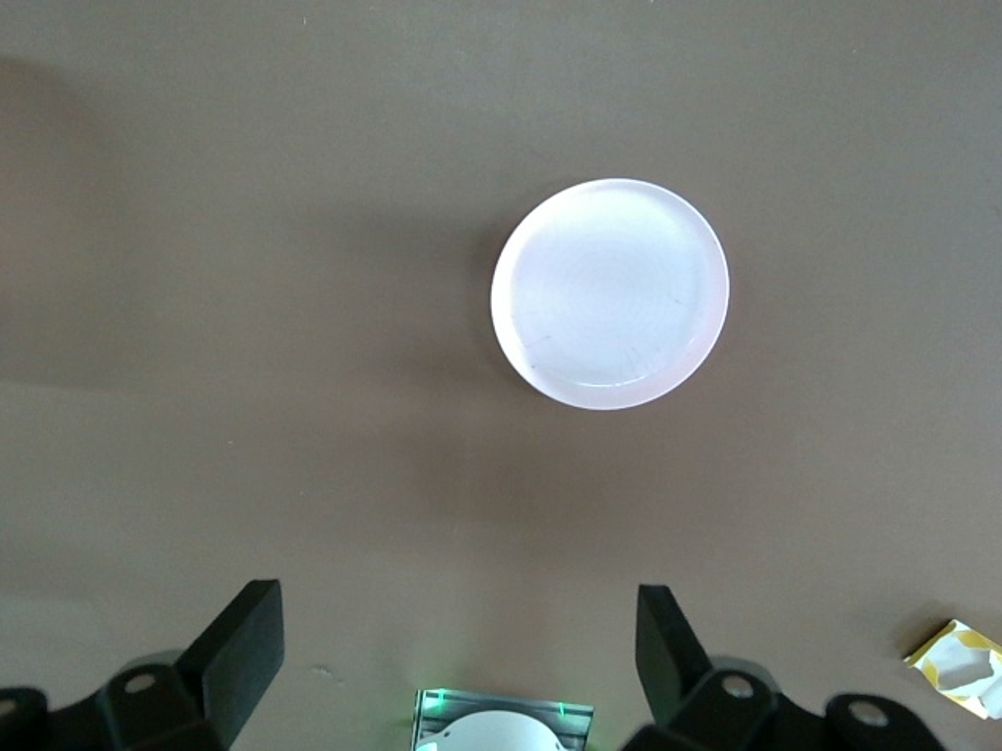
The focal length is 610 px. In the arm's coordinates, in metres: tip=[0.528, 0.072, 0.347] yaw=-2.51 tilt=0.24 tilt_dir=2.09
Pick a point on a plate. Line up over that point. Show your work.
Plate: pixel (611, 290)
Where the gripper would land: (496, 307)
Gap right in the image ≈ 0.090 m
Gap up in the image ≈ 0.010 m
Image right, in the arm's axes = (cos(yaw), sin(yaw)) = (cos(-2.51), sin(-2.51)) = (-0.807, -0.590)
Image up, in the arm's axes = (-sin(yaw), cos(yaw)) = (0.590, -0.807)
Move = gap right × image right + gap up × image up = 0.090 × (-0.807, -0.590) + 0.010 × (0.590, -0.807) = (-0.067, -0.061) m
Target = tip + move = (0.528, 0.072) + (-0.067, -0.061) = (0.461, 0.011) m
Length of the move = √((-0.067)² + (-0.061)²) = 0.091 m
Already lined up (within 0.02 m)? 0.091 ≥ 0.02, so no
